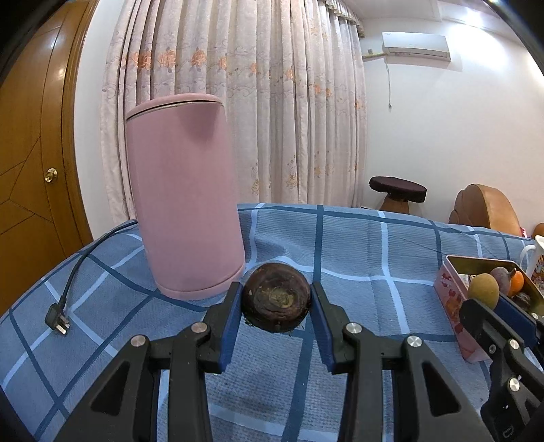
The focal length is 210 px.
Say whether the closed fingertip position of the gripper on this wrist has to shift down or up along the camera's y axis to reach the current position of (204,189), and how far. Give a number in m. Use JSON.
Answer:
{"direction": "up", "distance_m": 0.080}

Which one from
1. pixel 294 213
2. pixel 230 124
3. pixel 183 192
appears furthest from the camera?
pixel 230 124

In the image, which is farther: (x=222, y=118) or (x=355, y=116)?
(x=355, y=116)

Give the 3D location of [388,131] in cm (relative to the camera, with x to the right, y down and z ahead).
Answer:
(136.3, -122.3, 198.7)

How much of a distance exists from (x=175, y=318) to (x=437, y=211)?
2685 mm

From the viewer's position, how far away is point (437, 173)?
176.3 centimetres

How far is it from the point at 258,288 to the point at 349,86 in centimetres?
230.9

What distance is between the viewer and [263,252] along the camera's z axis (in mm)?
310

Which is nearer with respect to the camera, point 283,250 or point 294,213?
point 283,250

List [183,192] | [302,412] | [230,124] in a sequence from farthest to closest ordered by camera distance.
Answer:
[230,124]
[183,192]
[302,412]

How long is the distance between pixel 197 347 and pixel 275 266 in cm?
6.3

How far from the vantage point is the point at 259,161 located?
1.210 meters

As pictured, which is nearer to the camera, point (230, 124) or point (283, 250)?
point (283, 250)

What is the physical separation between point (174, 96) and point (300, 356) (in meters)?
0.269

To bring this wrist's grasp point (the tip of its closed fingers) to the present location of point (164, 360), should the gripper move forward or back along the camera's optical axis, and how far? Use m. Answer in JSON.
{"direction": "back", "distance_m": 0.069}

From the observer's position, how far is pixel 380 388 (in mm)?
44

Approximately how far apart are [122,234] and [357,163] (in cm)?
230.6

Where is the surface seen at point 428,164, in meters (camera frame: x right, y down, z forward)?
(1.769, -0.794, 1.805)

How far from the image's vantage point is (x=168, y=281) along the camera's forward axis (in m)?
0.225

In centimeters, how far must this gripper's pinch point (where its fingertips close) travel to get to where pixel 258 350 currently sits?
8.3

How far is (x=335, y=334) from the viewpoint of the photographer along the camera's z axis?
0.245ft

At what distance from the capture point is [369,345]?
2.56 inches

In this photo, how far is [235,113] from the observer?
0.993 meters

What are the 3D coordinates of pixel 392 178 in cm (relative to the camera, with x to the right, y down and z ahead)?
(128.4, -60.4, 195.4)

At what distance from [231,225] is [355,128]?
7.189 feet

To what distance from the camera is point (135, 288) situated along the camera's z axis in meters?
0.239

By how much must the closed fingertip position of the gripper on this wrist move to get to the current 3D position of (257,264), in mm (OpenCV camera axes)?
(-22, 7, 165)
